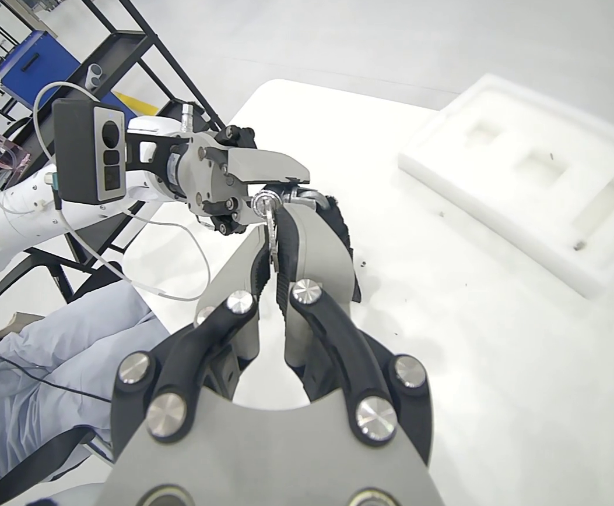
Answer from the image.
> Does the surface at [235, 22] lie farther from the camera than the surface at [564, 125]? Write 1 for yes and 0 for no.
1
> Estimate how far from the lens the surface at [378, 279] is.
424 mm
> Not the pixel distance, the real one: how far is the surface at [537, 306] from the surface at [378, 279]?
194 mm
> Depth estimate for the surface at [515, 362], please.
344 mm
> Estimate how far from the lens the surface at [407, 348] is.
383 mm
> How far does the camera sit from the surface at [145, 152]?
243 mm
